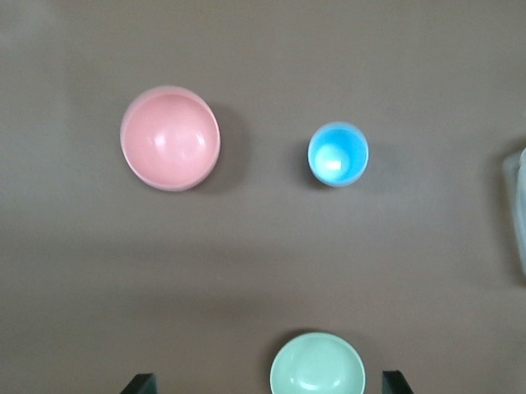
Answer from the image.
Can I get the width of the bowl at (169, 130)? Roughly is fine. 14cm
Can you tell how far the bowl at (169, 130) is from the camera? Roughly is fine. 55cm
